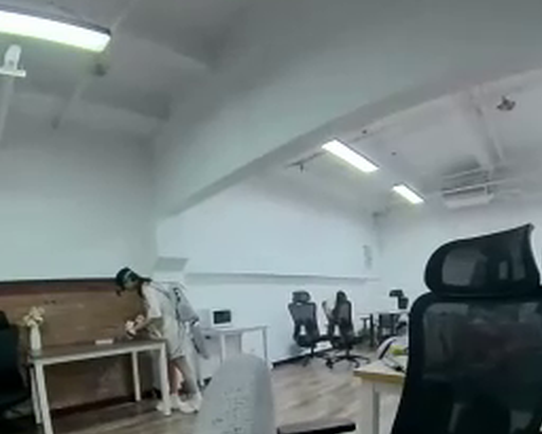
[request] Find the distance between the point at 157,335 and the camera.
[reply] 113.4 in.
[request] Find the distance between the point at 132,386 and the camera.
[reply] 114.5 in.
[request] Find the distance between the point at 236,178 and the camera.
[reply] 116.1 in.
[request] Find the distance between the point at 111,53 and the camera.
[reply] 106.2 in.
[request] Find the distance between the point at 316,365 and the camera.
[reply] 181.3 in.
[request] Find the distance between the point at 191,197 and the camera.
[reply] 128.0 in.
